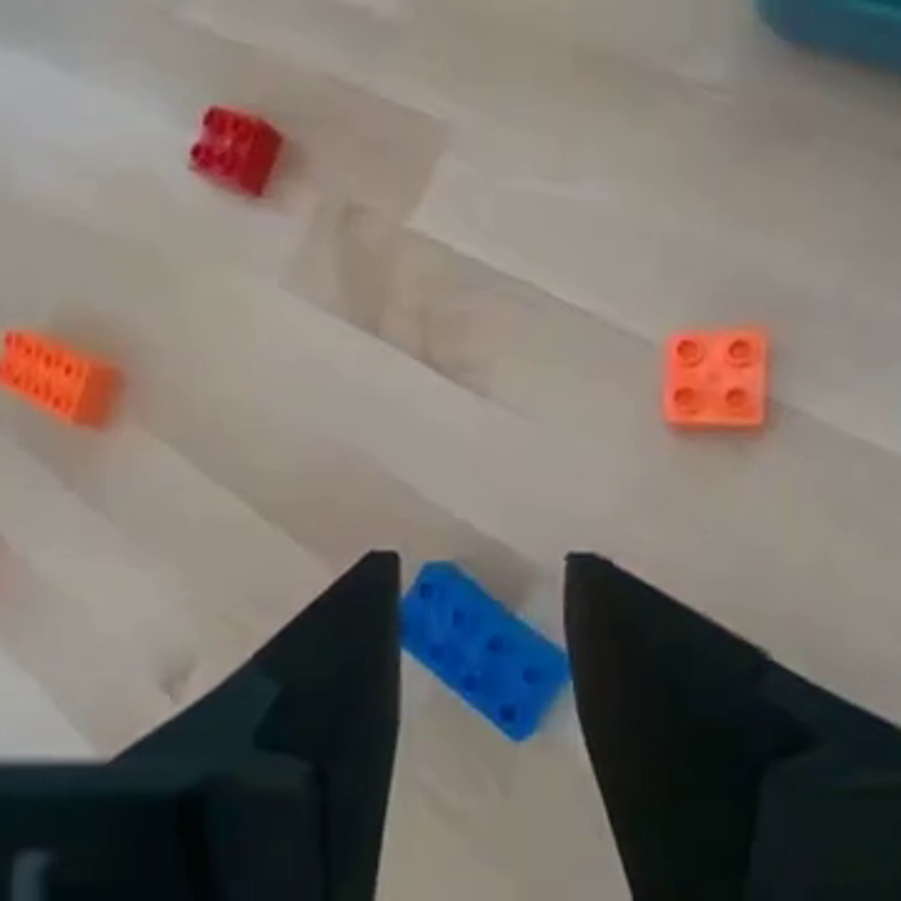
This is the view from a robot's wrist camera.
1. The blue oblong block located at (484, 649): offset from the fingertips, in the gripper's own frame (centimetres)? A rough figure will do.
2 to the right; 11 down; 15 forward
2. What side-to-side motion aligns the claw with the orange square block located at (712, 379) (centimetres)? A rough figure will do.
9 to the right
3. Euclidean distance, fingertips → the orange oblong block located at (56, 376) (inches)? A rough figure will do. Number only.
14
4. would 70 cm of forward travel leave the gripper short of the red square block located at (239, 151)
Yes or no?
no
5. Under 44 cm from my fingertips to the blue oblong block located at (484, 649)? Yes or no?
yes
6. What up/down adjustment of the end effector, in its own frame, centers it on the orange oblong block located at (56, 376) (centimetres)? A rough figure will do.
5 down
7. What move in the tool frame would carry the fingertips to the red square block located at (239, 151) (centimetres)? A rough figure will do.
9 to the left; 5 up; 30 forward
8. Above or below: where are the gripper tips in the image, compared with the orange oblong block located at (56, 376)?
below
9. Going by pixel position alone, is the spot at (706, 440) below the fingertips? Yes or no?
no
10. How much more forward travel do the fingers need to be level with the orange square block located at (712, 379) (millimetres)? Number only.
169
